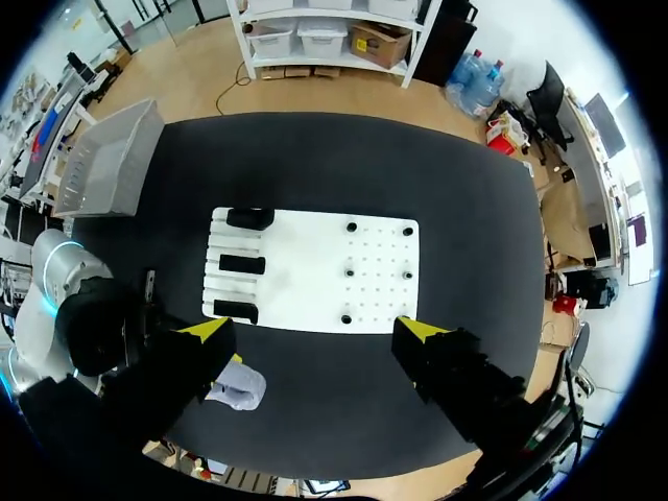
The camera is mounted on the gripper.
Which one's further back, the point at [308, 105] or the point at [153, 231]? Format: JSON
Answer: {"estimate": "point at [308, 105]"}
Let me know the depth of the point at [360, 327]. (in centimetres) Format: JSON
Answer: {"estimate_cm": 27.1}
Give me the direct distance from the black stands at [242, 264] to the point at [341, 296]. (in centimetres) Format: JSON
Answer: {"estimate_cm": 13.2}
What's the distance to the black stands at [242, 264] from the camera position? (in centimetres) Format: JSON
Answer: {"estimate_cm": 26.1}
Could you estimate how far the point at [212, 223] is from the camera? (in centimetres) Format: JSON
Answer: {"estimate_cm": 29.0}
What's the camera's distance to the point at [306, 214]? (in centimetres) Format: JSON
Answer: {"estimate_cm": 29.5}
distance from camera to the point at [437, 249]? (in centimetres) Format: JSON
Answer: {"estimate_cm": 29.6}
